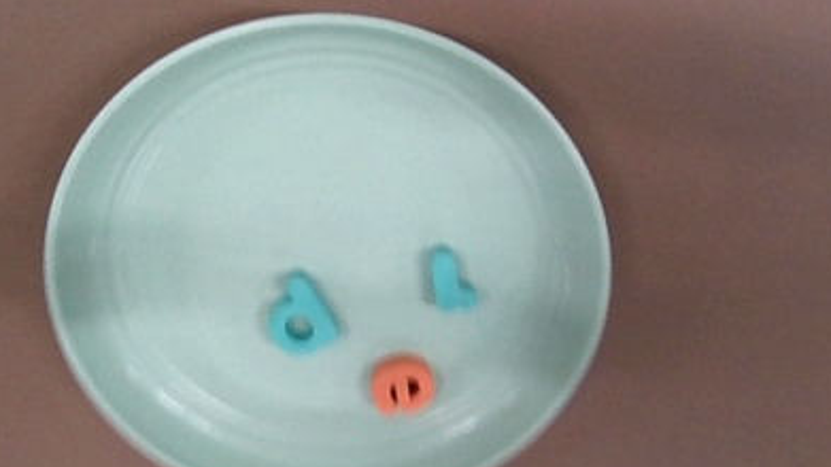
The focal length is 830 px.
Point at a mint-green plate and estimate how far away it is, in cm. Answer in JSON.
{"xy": [326, 145], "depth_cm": 29.0}
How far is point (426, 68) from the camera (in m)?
0.274
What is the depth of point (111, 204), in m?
0.287
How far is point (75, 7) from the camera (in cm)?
26.9
